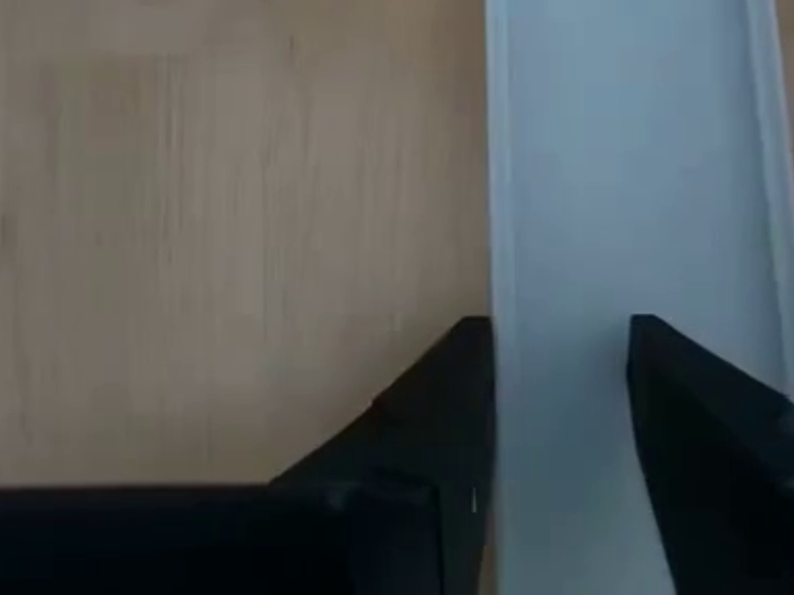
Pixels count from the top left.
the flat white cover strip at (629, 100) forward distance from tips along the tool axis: 1.9 cm.
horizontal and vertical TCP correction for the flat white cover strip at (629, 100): Right by 1.4 cm, then up by 3.5 cm.
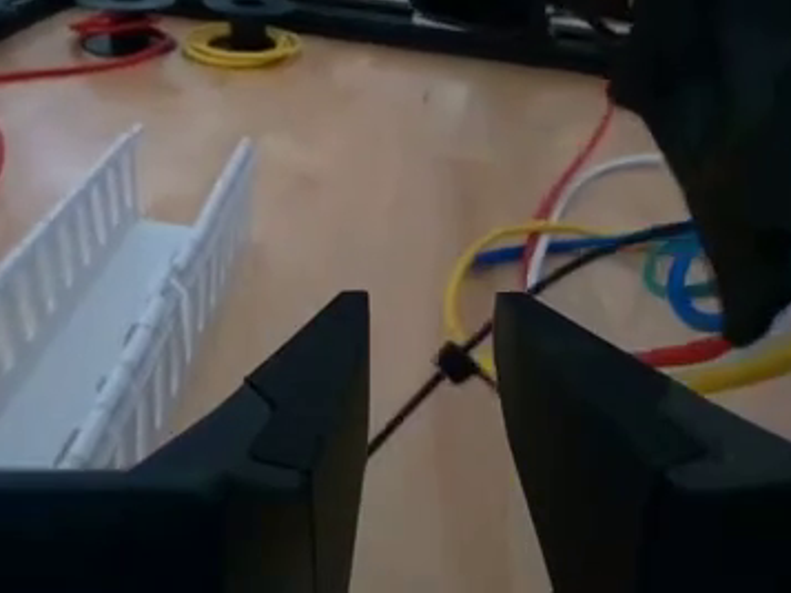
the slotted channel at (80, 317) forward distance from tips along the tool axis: 12.6 cm.
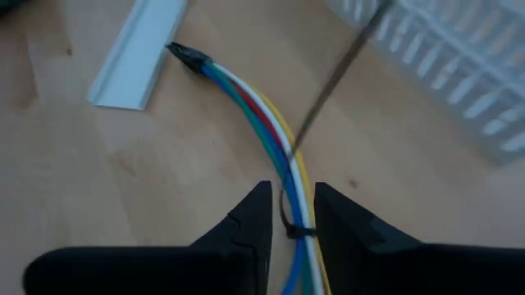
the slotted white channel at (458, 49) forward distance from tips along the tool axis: 8.2 cm.
